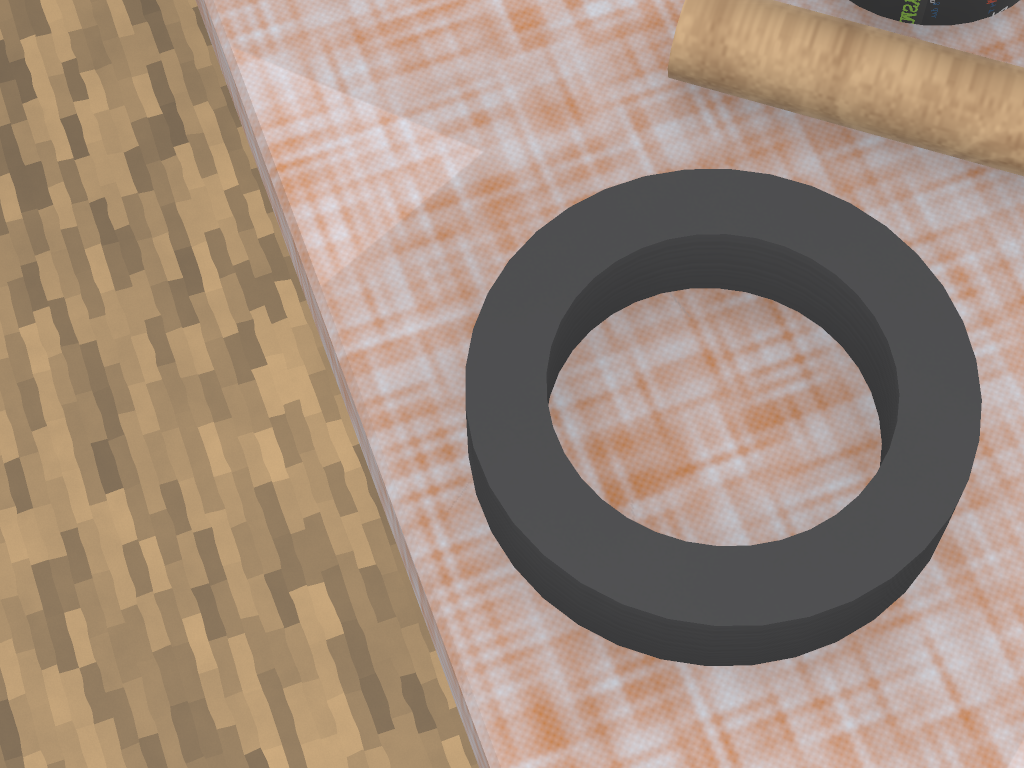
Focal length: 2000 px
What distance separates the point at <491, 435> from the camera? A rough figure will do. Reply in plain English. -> The point at <491, 435> sits about 17 inches away.
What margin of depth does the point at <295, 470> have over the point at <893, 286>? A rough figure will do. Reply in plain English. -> Estimated 30 inches.
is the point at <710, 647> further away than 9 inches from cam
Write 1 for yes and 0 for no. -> 1
